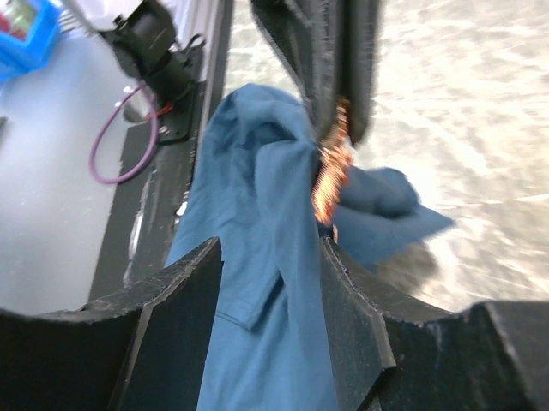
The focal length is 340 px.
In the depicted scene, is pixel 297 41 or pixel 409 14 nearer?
pixel 297 41

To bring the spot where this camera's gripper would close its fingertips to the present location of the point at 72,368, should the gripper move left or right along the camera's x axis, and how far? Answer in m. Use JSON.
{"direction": "left", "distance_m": 0.026}

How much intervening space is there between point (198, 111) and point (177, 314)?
461 mm

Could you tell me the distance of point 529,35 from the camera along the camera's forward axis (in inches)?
15.74

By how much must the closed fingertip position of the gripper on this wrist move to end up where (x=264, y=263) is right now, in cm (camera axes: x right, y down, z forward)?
(-1.1, 4.2, 19.5)

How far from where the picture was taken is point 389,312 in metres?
0.069

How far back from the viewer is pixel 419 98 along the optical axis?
0.404m

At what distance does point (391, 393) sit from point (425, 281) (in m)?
0.281

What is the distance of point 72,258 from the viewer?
0.446 m

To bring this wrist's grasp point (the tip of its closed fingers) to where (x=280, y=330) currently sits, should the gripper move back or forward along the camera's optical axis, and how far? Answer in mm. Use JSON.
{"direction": "forward", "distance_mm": 163}

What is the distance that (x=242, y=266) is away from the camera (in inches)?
14.04

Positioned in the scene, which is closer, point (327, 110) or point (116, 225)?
point (327, 110)

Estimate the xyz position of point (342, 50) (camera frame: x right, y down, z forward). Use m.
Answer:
(0.021, -0.051, 0.112)

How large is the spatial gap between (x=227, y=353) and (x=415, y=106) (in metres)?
0.346

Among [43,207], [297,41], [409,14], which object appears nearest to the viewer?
[297,41]

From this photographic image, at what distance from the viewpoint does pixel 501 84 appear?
1.250 feet

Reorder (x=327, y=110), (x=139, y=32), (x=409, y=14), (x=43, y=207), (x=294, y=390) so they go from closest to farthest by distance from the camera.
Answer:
(x=327, y=110)
(x=294, y=390)
(x=139, y=32)
(x=409, y=14)
(x=43, y=207)

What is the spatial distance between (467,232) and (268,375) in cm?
23.0

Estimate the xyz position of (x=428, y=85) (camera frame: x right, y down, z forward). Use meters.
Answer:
(0.180, -0.145, 0.410)

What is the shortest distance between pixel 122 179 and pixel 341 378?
46.4 centimetres

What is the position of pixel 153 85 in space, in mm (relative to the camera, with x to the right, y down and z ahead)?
(-184, -171, 484)

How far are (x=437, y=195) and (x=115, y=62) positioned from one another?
61.8 centimetres

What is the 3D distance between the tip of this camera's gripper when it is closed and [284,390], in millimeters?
199

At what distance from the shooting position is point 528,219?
1.017 feet

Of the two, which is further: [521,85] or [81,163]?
[81,163]

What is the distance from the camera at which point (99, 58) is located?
2.169ft

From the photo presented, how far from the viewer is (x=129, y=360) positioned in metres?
0.061
